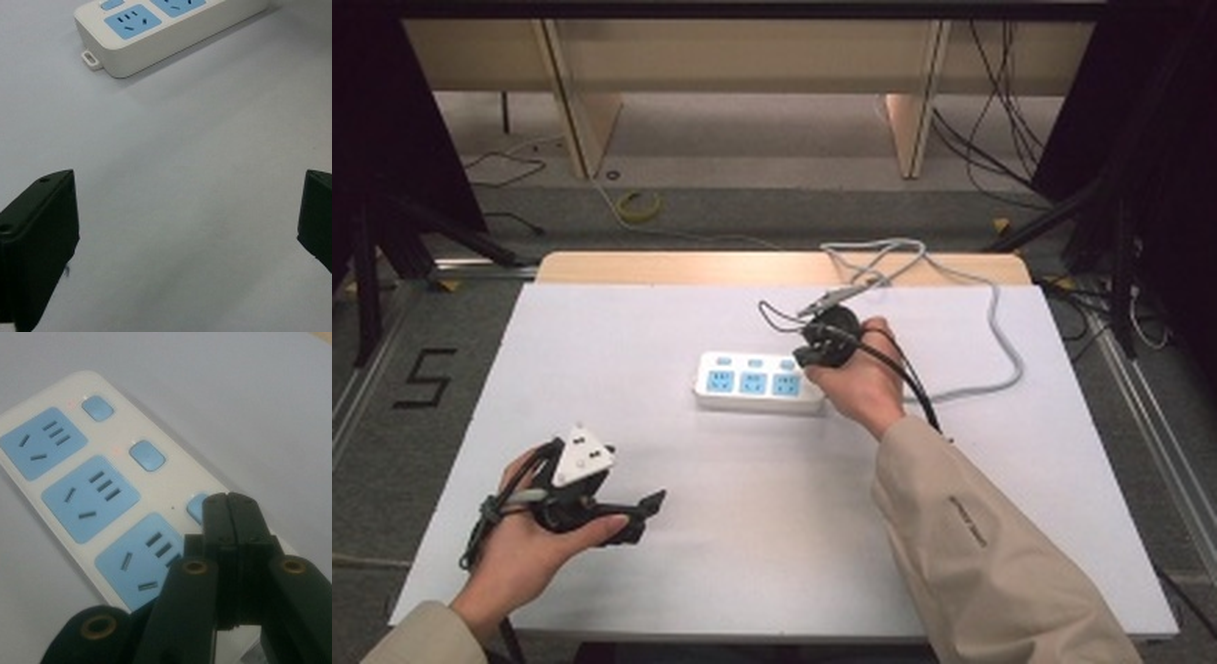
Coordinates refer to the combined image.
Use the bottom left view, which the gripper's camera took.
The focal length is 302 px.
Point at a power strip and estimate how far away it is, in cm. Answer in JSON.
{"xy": [32, 498], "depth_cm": 13.7}
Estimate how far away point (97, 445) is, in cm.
15.0
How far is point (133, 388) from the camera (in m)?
0.21
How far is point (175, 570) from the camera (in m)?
0.07
